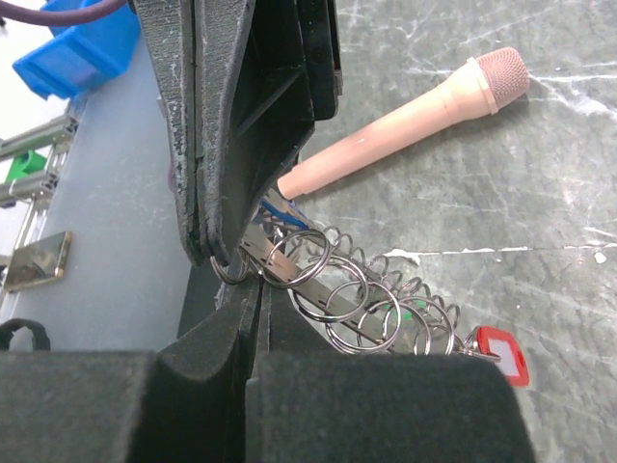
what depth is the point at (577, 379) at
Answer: 27.6 centimeters
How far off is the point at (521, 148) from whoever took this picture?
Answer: 34.8 centimeters
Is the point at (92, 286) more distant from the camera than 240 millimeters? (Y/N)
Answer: Y
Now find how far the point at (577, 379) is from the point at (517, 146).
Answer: 17.9 centimeters
